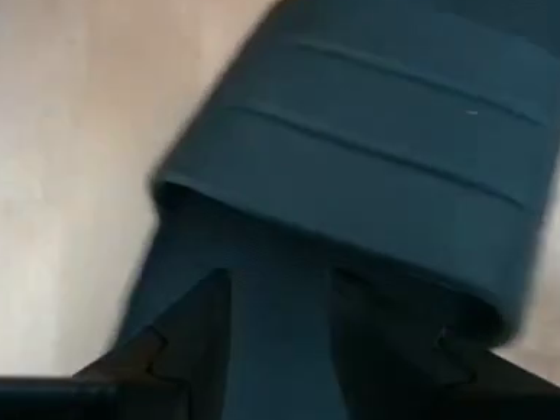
Q: point (539, 296) further than 9 cm from cam
Yes or no?
A: Yes
Q: Kindly provide the distance between point (539, 296) and point (32, 105). Roughly is fine. Tell me briefly.
A: Taking depth into account, point (539, 296) and point (32, 105) are 19 cm apart.
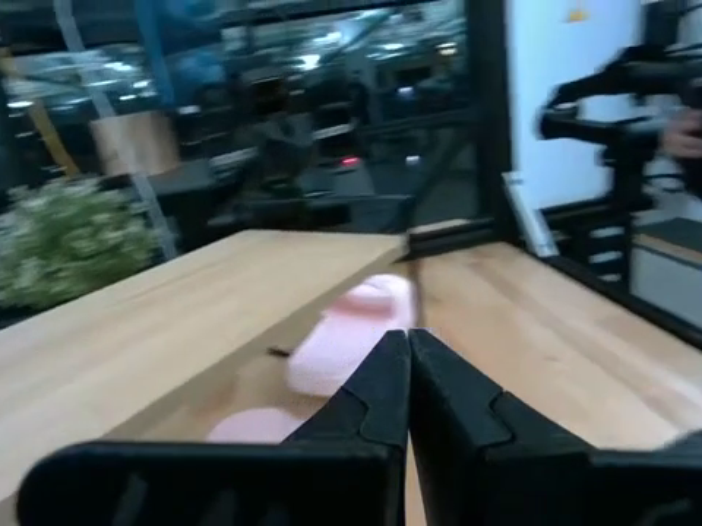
Q: point (528, 63) further than 200 cm from cam
Yes or no?
A: No
Q: Kindly provide the distance between point (15, 414) and point (212, 352). Roughly is fine. Tell me briefly.
A: Taking depth into account, point (15, 414) and point (212, 352) are 9 cm apart.
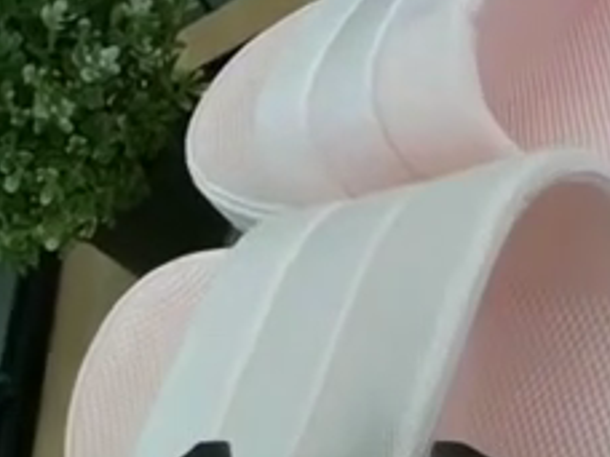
Q: point (317, 260) further than 24 cm from cam
Yes or no?
A: No
Q: Kindly provide the distance between point (148, 81) and point (124, 159). Roughly is fine. Tell me briefly.
A: Taking depth into account, point (148, 81) and point (124, 159) are 4 cm apart.
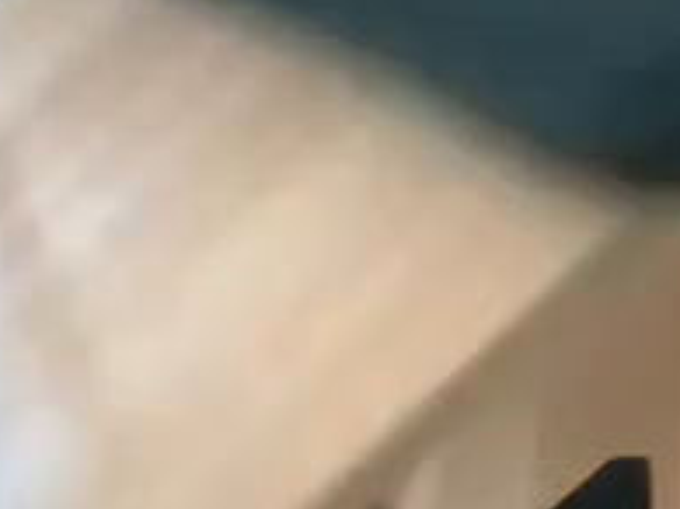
Q: point (524, 29) further than 7 cm from cam
Yes or no?
A: Yes
Q: Kindly provide the distance between point (298, 61) and point (336, 61). Roughly is fine. Tell me briefly.
A: Taking depth into account, point (298, 61) and point (336, 61) are 1 cm apart.
